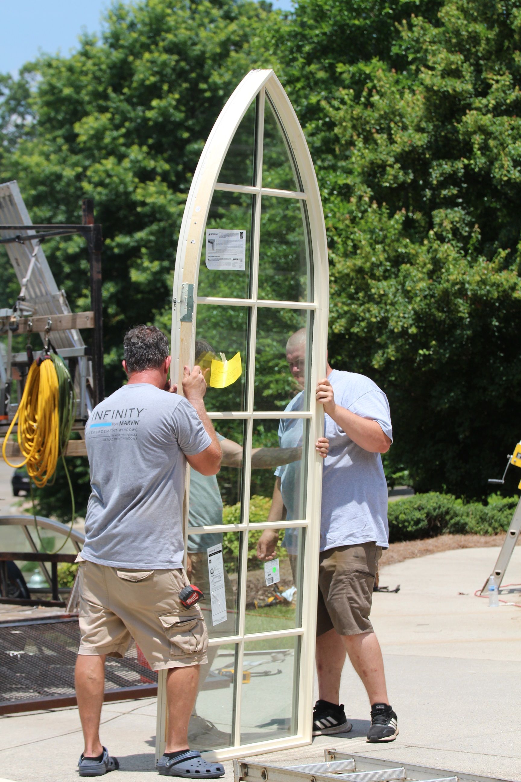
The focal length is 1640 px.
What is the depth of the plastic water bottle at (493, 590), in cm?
1543.0
